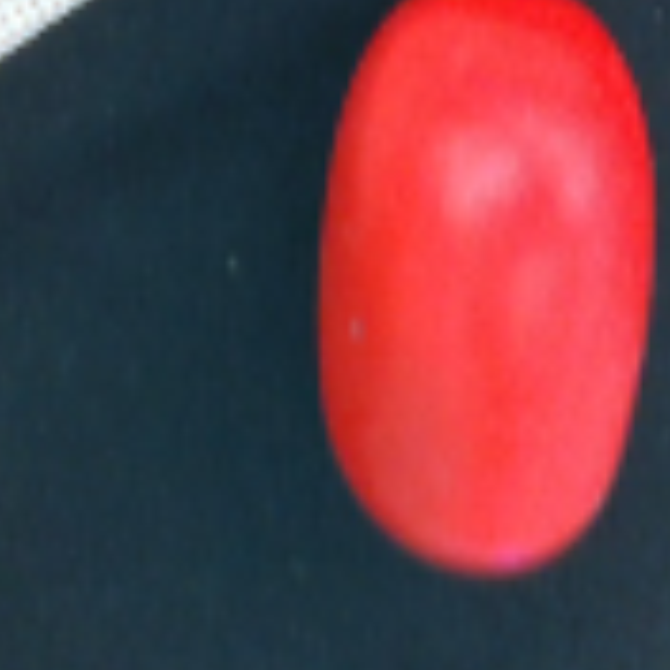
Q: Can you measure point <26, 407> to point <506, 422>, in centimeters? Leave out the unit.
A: 8.9
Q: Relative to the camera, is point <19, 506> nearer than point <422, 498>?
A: no
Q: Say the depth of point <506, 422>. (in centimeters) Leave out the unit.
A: 13.0
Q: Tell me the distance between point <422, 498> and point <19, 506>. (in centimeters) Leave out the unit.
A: 8.4
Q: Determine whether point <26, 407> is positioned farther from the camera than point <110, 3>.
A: yes
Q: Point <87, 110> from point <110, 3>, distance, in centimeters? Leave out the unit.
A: 1.4
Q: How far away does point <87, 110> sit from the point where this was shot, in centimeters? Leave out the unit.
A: 14.9
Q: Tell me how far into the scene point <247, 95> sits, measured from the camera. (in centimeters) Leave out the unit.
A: 14.8
